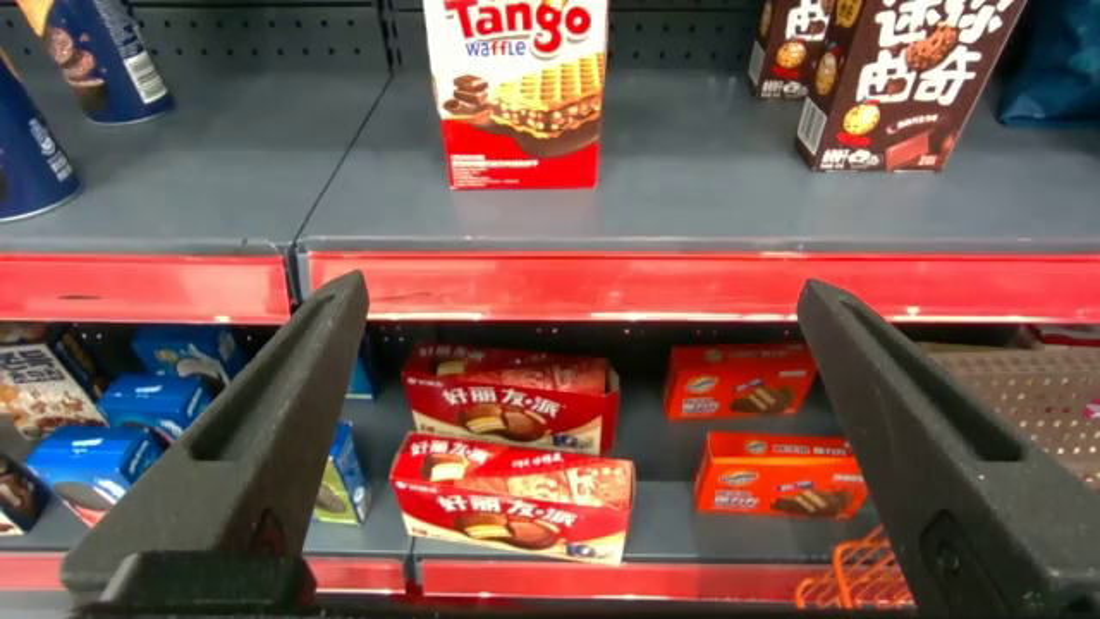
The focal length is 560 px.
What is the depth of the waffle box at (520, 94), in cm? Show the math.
Actual size ≈ 9.8 cm
Edges: (435, 94), (604, 94)
Size in pixels = 604 - 435 = 169 px
Depth = focal length × actual size / size in pixels = 560 × 9.8 / 169 = 32.5 cm
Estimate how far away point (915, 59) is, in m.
0.33
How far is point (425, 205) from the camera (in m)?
0.35
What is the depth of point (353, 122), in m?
0.45
